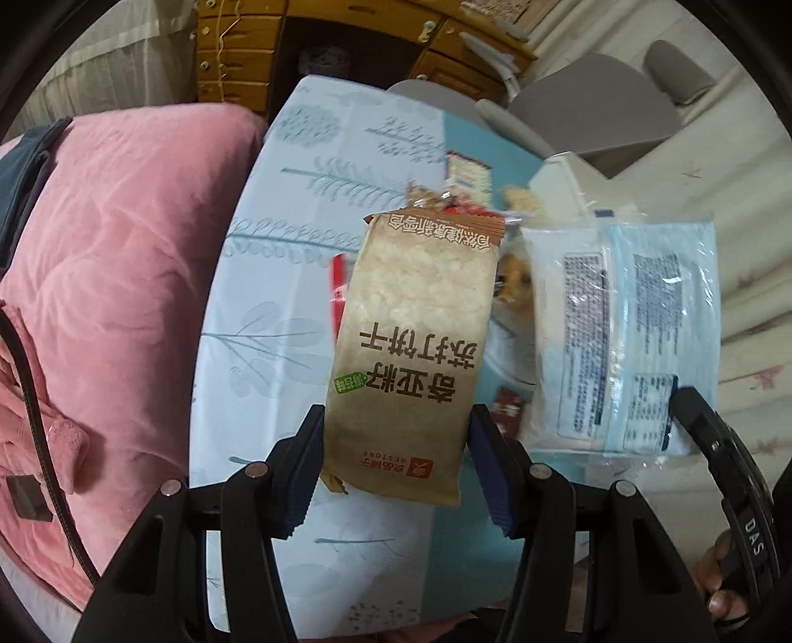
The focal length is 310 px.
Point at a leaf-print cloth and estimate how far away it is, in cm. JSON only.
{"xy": [370, 563], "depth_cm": 20.2}
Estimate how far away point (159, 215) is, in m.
0.316
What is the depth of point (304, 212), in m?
0.256
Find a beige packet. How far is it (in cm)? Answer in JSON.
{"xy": [419, 296], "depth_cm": 11.3}
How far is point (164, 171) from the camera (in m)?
0.321
